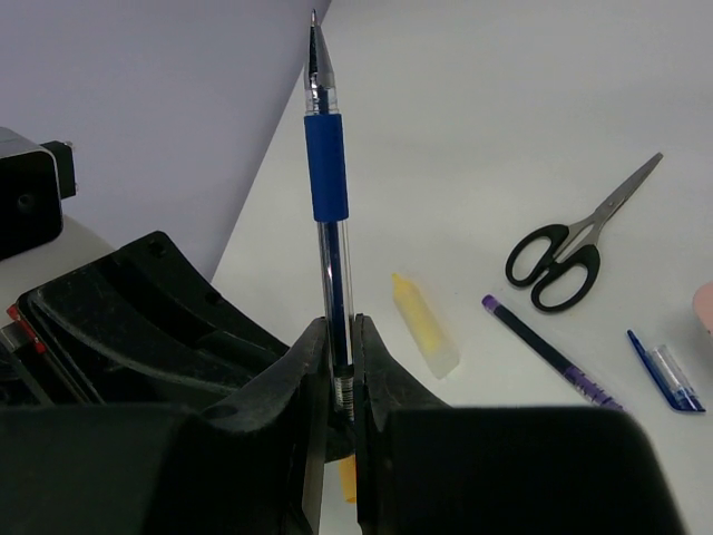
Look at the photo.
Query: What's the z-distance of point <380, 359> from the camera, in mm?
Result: 104
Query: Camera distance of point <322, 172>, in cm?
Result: 12.7
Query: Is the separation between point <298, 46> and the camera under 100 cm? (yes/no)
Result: Yes.
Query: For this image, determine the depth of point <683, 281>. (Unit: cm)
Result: 23.2
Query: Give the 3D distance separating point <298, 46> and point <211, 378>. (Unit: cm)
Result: 65.7
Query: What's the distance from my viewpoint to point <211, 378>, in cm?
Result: 15.2
